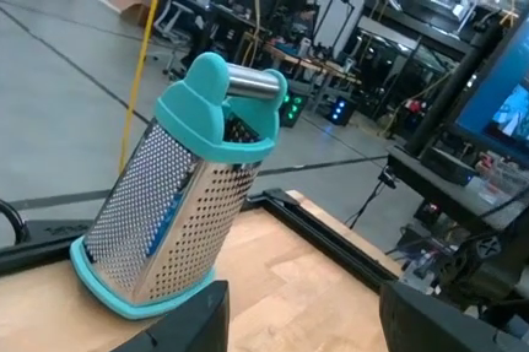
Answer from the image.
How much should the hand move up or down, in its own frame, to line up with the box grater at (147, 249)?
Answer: 87 millimeters down
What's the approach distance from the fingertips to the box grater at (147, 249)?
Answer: 230 millimeters
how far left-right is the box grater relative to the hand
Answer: 118 millimeters left
